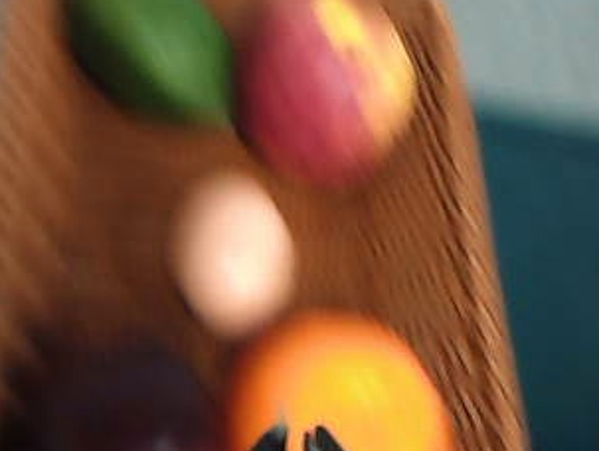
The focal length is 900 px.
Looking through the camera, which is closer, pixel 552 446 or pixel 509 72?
pixel 552 446

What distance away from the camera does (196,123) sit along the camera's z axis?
381mm

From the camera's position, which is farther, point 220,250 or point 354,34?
point 354,34

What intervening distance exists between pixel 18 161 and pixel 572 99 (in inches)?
12.98

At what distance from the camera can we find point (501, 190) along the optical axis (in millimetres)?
461

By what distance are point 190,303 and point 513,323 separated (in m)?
0.166

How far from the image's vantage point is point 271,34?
363mm

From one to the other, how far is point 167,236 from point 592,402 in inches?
8.34

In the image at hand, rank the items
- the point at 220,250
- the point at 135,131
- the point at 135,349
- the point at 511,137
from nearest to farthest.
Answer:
the point at 135,349 < the point at 220,250 < the point at 135,131 < the point at 511,137

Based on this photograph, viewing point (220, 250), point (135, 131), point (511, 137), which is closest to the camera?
point (220, 250)

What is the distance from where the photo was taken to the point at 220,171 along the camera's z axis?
1.302 ft

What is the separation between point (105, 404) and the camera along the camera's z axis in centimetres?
26.9

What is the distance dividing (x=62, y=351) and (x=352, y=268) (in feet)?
0.433

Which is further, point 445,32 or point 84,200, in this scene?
point 445,32

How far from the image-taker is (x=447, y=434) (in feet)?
1.102

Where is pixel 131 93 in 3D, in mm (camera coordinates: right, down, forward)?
(-69, -54, 371)

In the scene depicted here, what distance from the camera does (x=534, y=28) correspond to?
1.757 feet

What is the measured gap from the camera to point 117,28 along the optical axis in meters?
0.355

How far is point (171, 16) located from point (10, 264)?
123 mm

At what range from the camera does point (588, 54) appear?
0.541 meters

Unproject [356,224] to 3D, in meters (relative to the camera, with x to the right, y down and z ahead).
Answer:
(0.026, 0.000, 0.408)

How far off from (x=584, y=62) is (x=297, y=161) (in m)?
0.240

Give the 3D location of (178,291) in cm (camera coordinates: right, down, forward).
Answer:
(-4.6, 2.6, 34.5)
